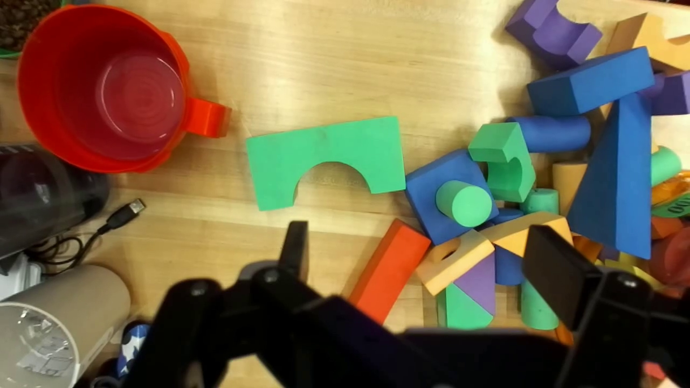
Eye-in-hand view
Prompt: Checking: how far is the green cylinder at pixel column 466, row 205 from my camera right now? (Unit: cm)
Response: Approximately 35.9 cm.

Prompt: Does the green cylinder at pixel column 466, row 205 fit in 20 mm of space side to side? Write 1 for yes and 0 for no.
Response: 0

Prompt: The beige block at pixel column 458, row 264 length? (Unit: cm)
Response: Approximately 7.7 cm.

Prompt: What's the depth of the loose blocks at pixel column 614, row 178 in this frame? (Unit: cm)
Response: Approximately 36.8 cm.

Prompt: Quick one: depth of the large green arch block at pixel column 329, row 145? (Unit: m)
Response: Approximately 0.391 m.

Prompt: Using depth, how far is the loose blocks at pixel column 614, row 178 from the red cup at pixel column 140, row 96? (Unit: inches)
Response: Approximately 18.5 in.

